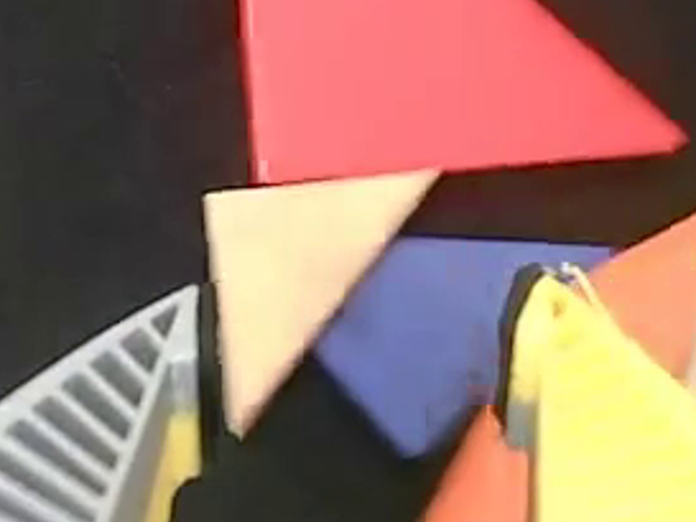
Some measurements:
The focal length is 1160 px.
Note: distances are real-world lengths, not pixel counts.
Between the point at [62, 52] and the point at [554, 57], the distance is 3 in.
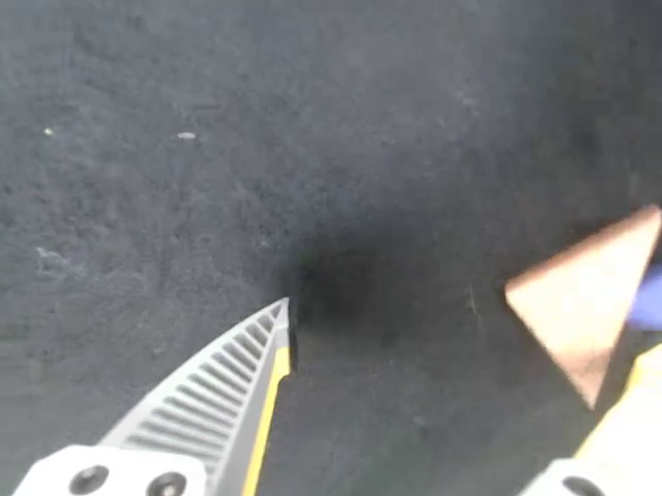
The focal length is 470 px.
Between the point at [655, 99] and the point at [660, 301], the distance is 2 in.
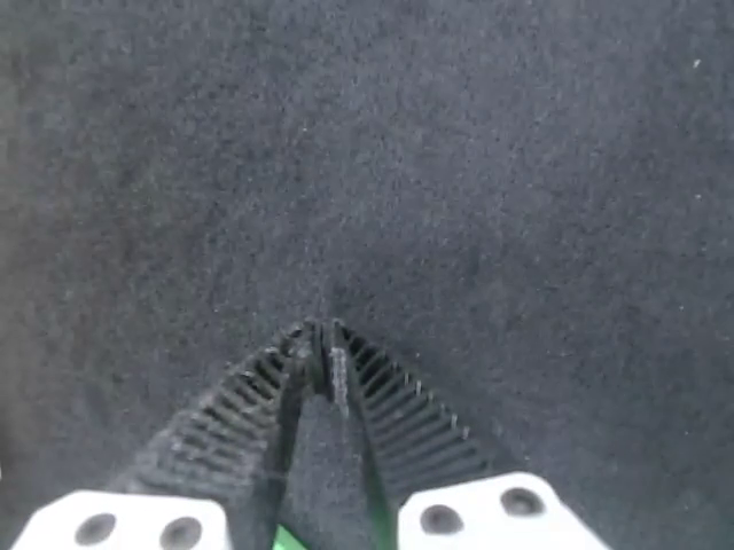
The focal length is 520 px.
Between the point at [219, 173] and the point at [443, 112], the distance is 2 in.
